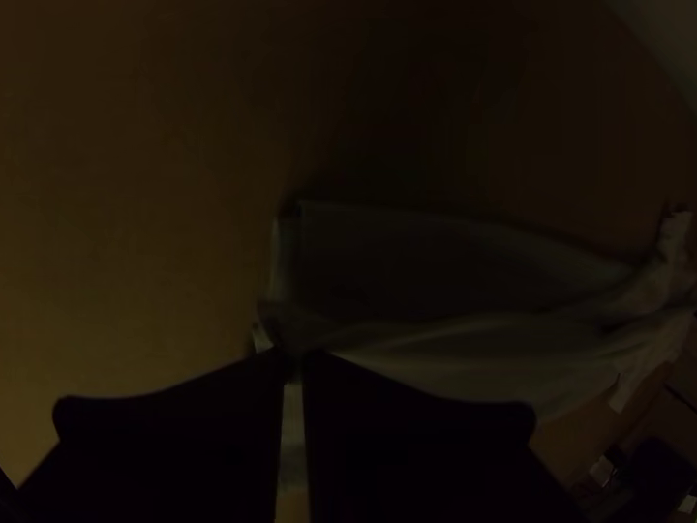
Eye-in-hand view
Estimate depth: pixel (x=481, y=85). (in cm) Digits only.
15.4
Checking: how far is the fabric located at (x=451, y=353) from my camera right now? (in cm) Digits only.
16.1
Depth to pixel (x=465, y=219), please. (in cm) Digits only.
16.2
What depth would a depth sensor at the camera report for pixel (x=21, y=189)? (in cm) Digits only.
10.4
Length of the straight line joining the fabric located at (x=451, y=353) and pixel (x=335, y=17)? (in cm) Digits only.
17.2
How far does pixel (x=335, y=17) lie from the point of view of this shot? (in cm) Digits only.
12.6
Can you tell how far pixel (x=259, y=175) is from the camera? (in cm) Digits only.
14.0
